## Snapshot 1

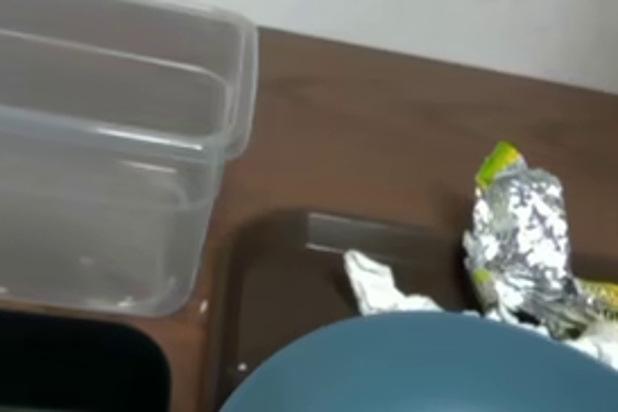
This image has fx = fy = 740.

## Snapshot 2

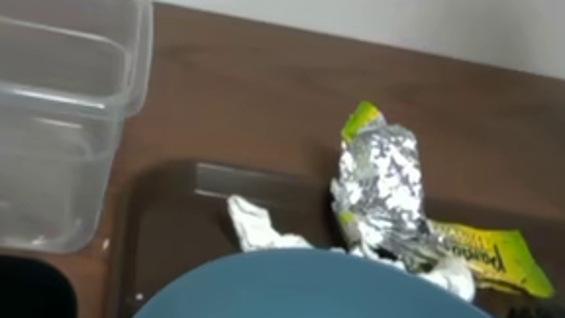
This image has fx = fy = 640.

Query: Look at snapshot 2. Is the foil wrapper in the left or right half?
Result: Right.
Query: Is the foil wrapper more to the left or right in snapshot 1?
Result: Right.
